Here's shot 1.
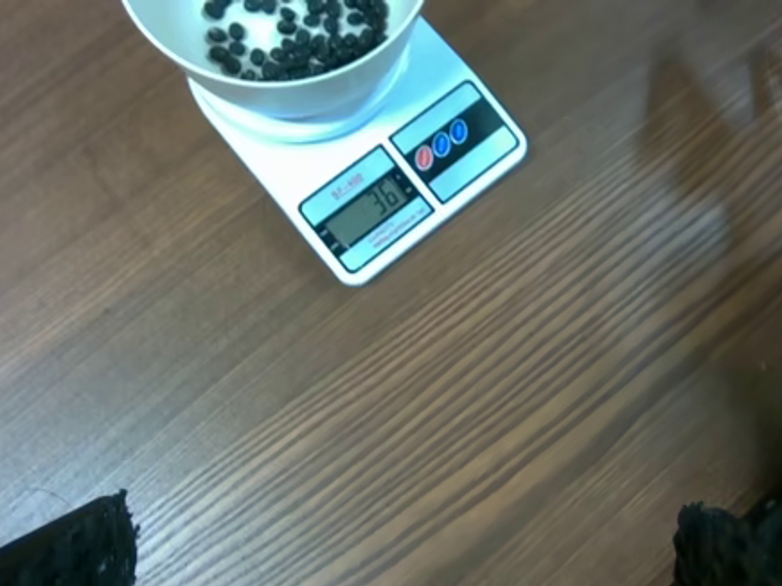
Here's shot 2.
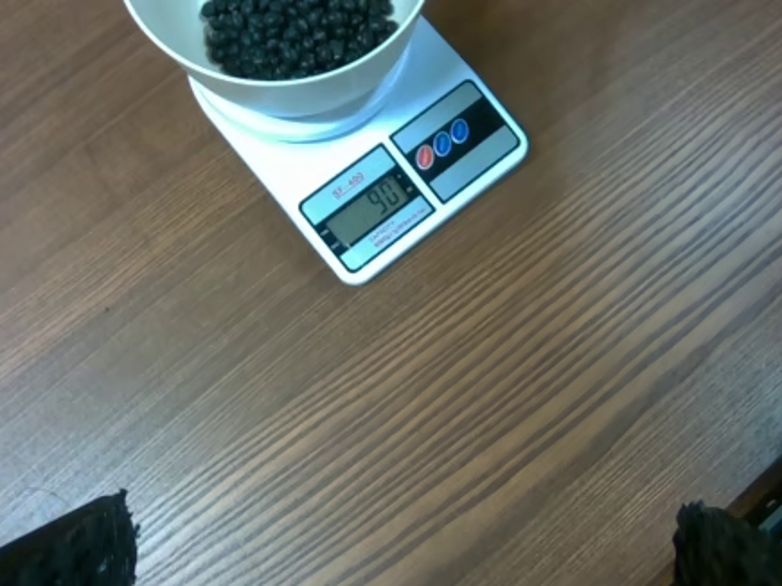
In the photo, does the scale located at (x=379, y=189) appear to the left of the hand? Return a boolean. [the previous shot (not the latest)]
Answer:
True
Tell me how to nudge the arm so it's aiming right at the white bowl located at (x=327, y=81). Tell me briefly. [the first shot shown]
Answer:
It needs 0.045 m left and 0.054 m up.
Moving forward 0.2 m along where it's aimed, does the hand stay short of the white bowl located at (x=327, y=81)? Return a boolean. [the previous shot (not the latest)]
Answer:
True
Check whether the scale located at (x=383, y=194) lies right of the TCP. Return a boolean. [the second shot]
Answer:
False
